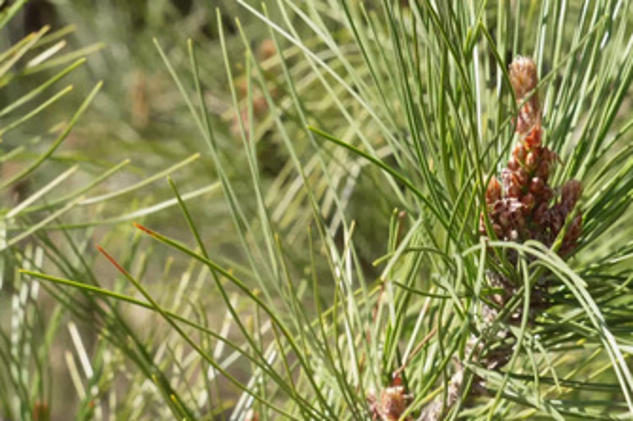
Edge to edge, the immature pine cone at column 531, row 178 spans 1.1 inches.
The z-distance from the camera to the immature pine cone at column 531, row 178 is 20.3 inches.
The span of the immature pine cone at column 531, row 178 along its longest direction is 2.3 inches.
